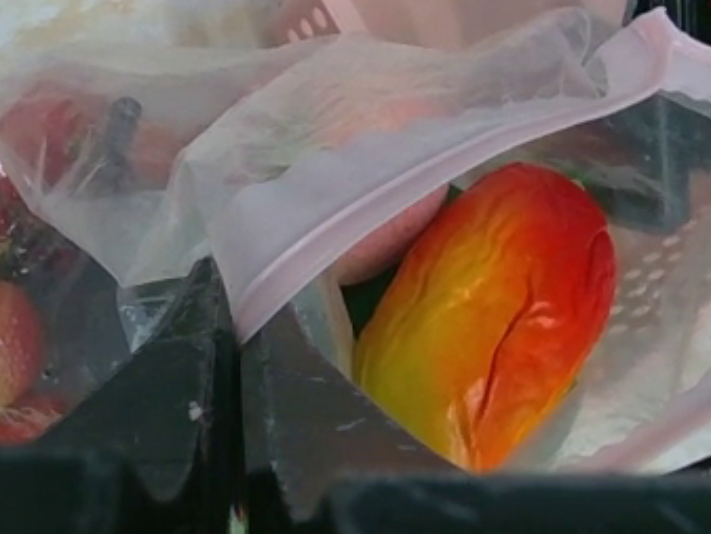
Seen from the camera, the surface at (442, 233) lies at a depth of 199 mm.
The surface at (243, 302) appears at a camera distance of 122 mm.
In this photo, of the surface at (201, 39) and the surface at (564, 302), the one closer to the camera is the surface at (564, 302).
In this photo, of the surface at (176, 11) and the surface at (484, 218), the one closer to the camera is the surface at (484, 218).
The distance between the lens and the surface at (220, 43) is 397 mm.
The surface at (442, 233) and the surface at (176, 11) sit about 239 mm from each other.
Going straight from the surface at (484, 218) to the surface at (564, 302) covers 25 mm.
